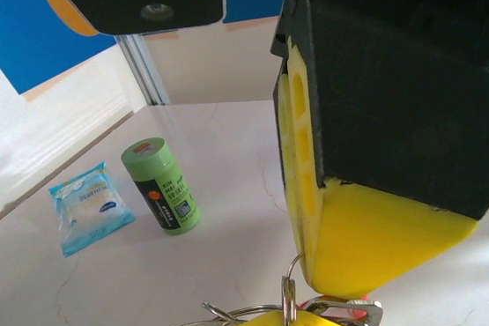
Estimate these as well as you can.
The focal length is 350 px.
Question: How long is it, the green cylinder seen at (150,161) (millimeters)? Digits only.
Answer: 114

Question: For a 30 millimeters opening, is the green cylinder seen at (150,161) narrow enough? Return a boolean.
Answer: false

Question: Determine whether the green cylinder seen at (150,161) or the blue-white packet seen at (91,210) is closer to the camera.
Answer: green cylinder

